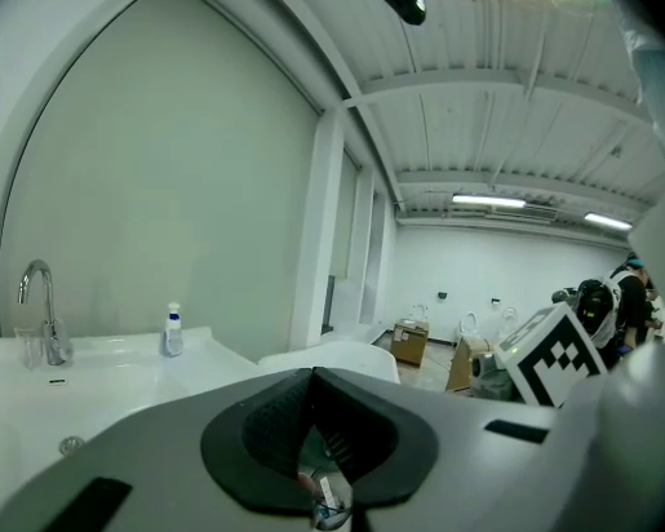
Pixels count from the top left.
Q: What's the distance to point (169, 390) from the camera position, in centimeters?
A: 33.1
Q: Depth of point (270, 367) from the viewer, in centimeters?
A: 88.7
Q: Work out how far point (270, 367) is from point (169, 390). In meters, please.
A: 0.601
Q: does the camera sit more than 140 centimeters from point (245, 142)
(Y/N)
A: N
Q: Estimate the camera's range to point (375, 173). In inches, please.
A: 96.9
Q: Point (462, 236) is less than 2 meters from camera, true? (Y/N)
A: N
